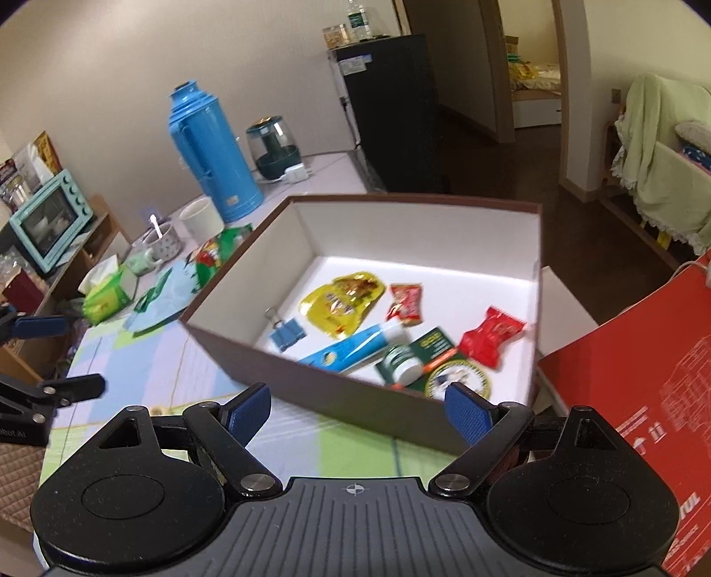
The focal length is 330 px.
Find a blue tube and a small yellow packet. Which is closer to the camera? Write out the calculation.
Blue tube: at (361, 345), depth ≈ 36.8 cm
Small yellow packet: at (337, 307), depth ≈ 43.2 cm
Comparison: 36.8 < 43.2
Answer: blue tube
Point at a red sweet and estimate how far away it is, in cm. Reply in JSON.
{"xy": [480, 343], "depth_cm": 33.7}
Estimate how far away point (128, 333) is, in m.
0.549
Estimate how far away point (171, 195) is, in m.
1.276
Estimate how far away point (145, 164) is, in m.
1.145
